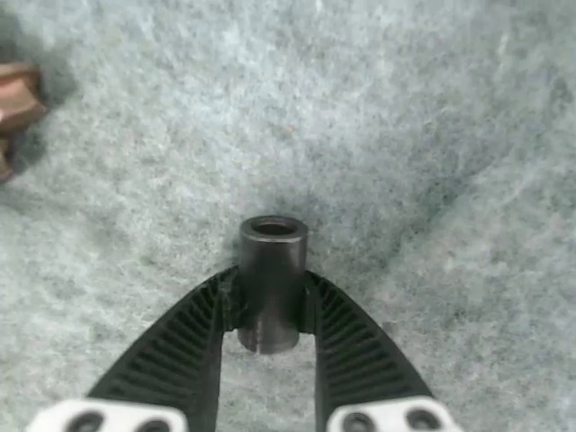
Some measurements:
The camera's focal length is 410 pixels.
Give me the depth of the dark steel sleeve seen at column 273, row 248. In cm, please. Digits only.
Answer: 10.1
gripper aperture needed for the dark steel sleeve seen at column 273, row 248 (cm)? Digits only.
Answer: 1.7
